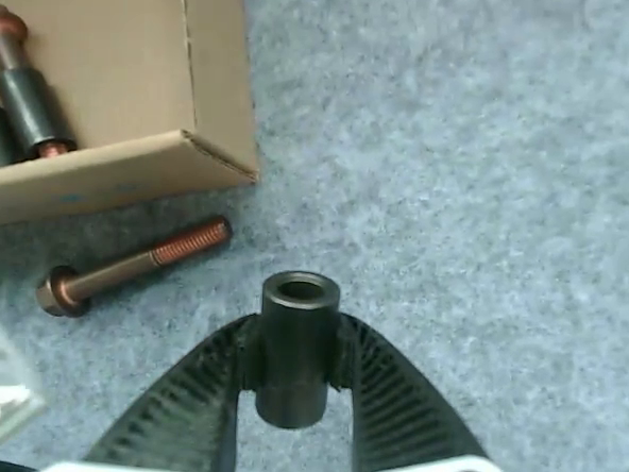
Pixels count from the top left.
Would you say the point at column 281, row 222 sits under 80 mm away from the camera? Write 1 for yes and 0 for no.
0
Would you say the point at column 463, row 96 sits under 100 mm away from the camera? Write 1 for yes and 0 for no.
0
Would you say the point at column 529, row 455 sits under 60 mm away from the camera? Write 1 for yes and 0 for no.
0
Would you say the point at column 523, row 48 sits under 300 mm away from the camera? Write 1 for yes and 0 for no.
1
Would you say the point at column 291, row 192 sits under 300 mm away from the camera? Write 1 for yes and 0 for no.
1
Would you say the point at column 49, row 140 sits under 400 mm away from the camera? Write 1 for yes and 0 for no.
1
